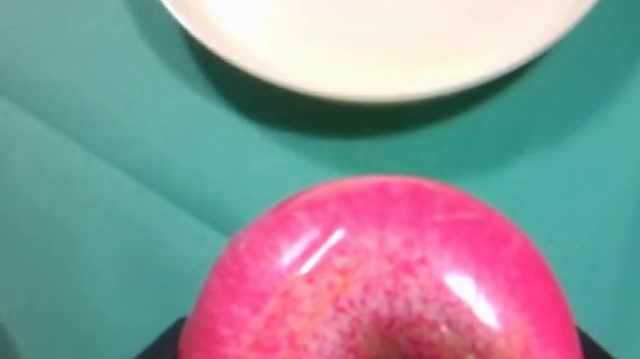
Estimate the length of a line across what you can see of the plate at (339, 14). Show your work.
Physical size ~ 13.4 cm
Edges: (173, 15), (584, 15)
Apparent size = 584 - 173 = 411 px
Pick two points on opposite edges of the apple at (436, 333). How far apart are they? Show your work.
Physical size ~ 6.1 cm
Edges: (183, 333), (576, 333)
Apparent size = 576 - 183 = 393 px
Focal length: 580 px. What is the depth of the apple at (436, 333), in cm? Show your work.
Distance from the camera = focal length * physical size / apparent size = 580 * 6.1 / 393 = 9.0 cm
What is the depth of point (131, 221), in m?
0.197
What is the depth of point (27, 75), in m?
0.215
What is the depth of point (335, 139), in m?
0.203
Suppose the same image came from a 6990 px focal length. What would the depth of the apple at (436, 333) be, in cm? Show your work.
Distance from the camera = focal length * physical size / apparent size = 6990 * 6.1 / 393 = 108.5 cm
